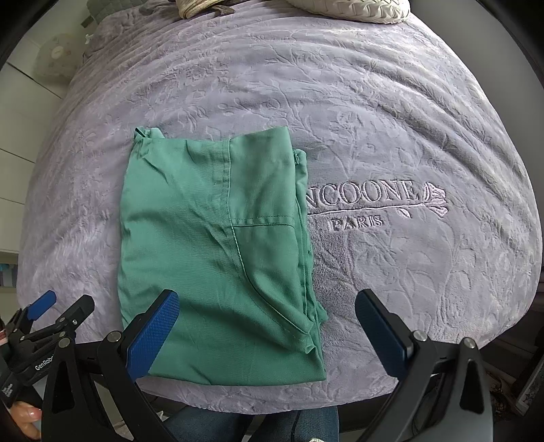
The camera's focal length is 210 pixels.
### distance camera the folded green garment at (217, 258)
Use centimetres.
20.8

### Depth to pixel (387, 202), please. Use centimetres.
21.6

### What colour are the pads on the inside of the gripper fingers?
Blue

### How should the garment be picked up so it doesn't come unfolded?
Support it from underneath, keeping the layers together.

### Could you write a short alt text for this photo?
Two black robot grippers reach toward a folded green garment lying on a grey quilted surface.

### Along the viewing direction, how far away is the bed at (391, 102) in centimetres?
23.5

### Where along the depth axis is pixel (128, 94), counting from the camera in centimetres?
34.2

